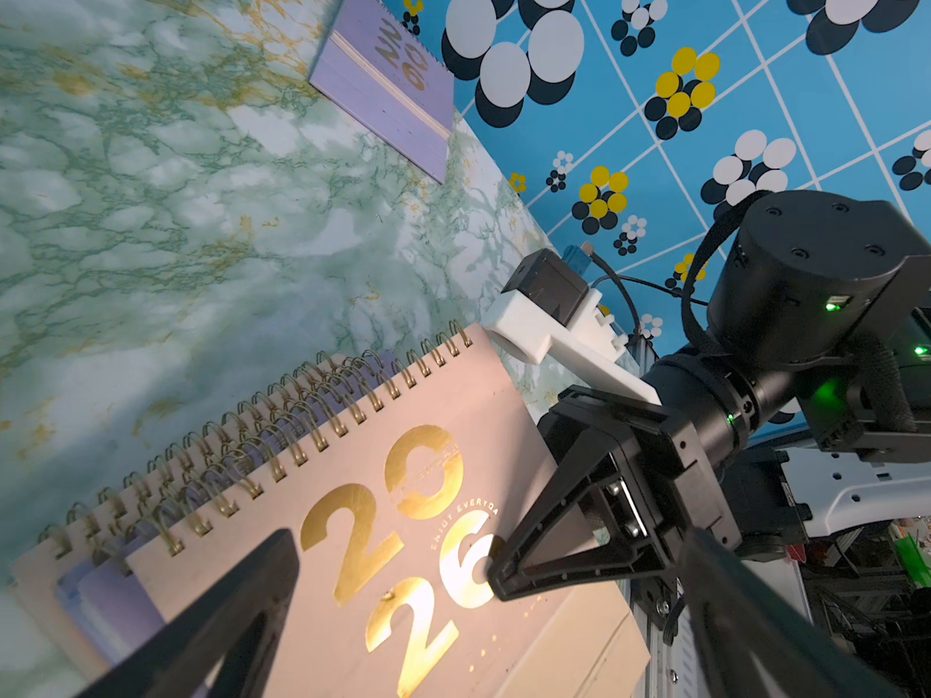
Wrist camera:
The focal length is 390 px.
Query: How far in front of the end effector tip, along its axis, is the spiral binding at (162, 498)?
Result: 1.9 inches
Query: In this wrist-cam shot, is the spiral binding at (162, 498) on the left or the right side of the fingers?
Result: left
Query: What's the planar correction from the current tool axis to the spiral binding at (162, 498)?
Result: 5.1 inches left and 1.6 inches down
